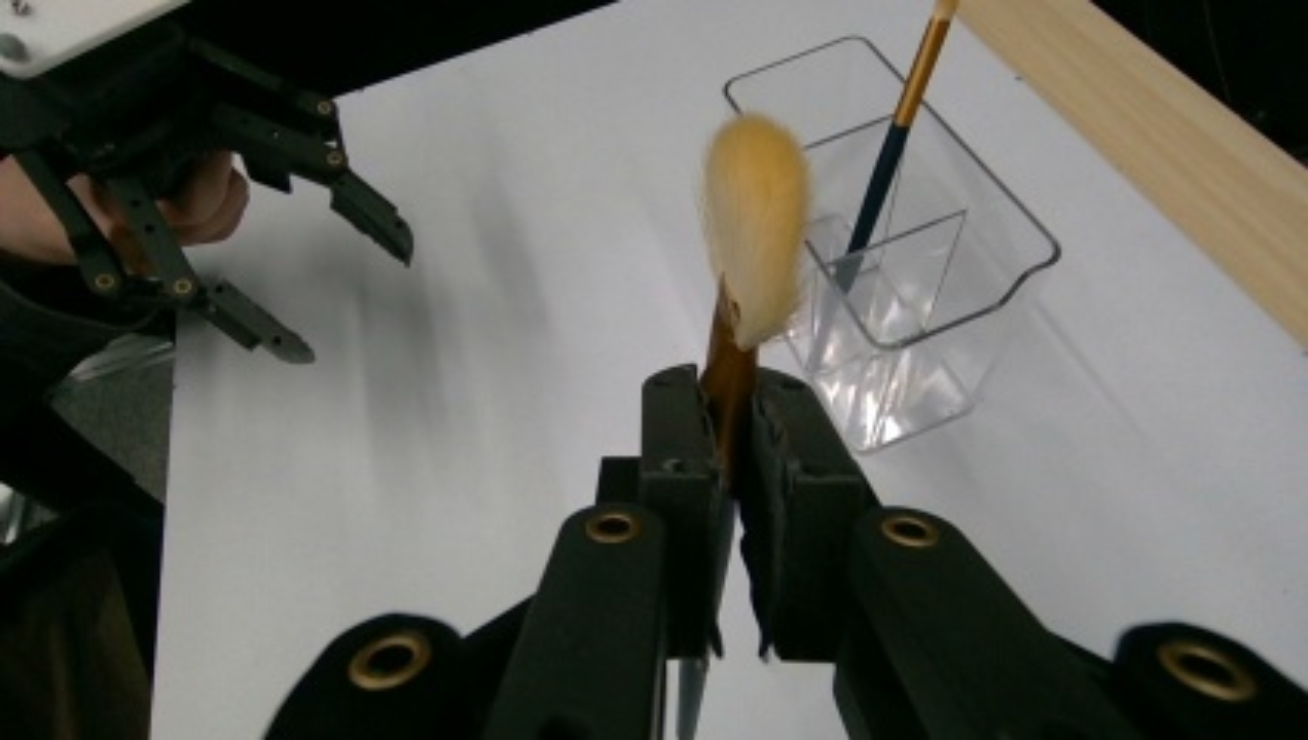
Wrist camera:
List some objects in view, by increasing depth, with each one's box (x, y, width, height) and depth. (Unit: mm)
- dark blue paintbrush: [839, 0, 120, 293], 234 mm
- clear plastic container: [725, 37, 336, 416], 236 mm
- light wooden plank: [959, 0, 349, 348], 360 mm

